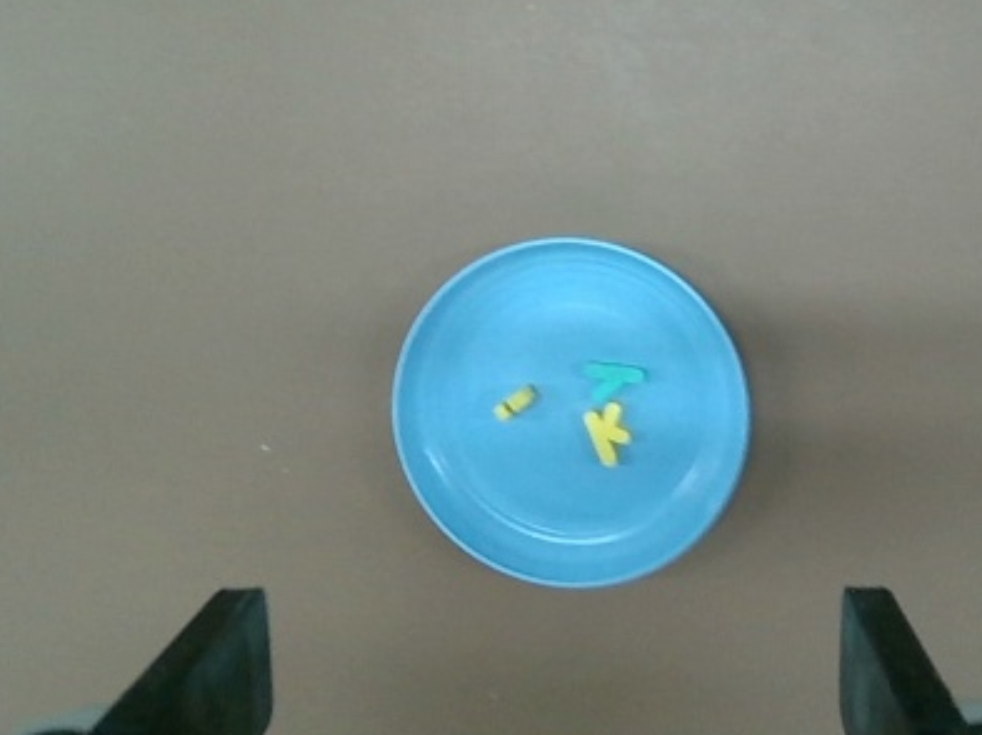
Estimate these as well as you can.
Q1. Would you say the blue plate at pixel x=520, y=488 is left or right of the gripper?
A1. left

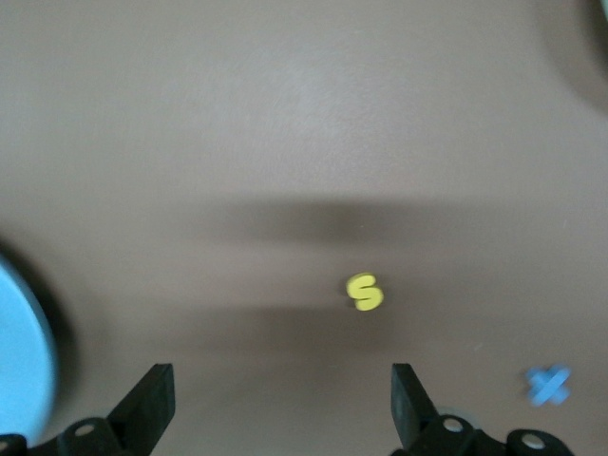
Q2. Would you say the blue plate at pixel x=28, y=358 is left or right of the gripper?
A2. left

